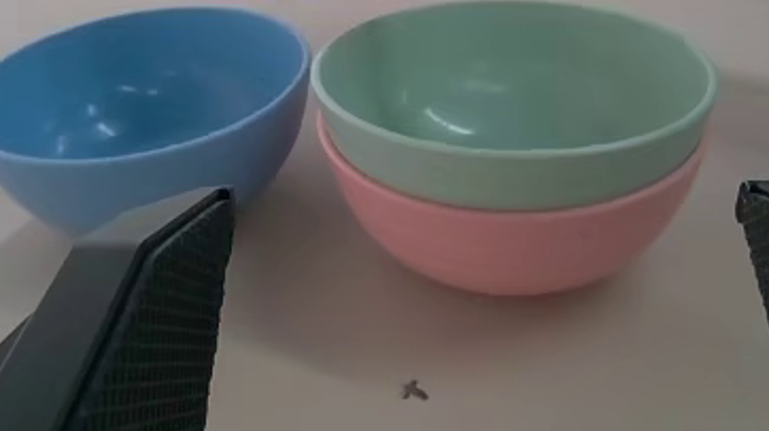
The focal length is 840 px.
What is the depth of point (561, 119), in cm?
34.4
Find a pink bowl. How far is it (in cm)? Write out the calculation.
Pixel: (508, 230)
Endpoints: (344, 200), (664, 227)
Apparent span = √((664 − 344)² + (227 − 200)²) = 321 px
True span ≈ 10.5 cm
Depth = focal length × true span / apparent span = 840 × 10.5 / 321 = 27.5 cm
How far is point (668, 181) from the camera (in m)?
0.254
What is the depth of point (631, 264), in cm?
29.8
